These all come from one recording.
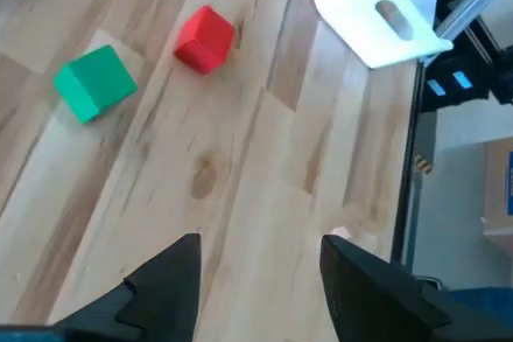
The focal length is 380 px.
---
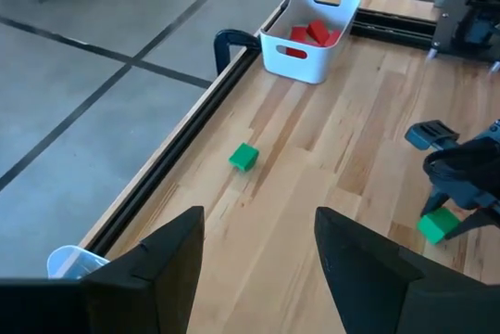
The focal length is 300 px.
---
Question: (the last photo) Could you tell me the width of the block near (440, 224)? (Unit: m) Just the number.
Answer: 0.043

